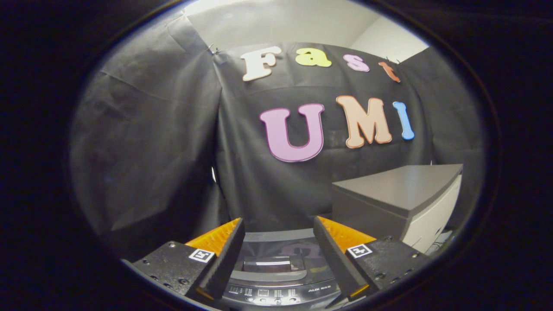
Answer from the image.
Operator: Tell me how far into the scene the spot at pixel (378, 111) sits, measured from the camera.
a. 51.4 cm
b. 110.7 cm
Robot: a. 51.4 cm
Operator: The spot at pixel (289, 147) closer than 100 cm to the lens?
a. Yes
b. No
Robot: a. Yes
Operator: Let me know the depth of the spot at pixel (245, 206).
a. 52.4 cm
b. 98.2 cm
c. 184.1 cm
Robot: a. 52.4 cm
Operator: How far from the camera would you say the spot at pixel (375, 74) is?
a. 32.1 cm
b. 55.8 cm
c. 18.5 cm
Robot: b. 55.8 cm
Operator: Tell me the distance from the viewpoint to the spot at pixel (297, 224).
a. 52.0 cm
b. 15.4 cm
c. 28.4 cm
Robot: a. 52.0 cm
